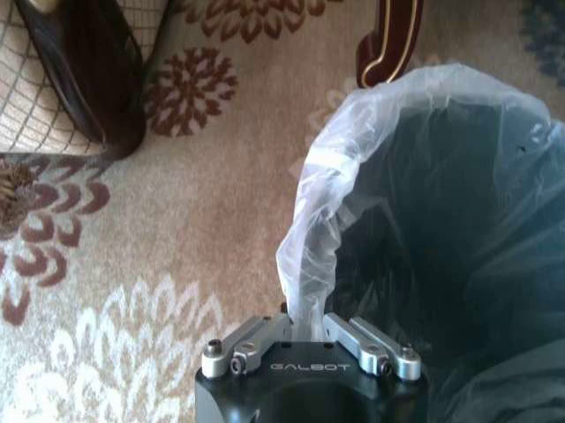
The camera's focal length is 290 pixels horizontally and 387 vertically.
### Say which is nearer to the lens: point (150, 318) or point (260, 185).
point (150, 318)

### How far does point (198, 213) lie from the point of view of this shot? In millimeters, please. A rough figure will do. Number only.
578

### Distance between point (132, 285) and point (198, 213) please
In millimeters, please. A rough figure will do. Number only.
157

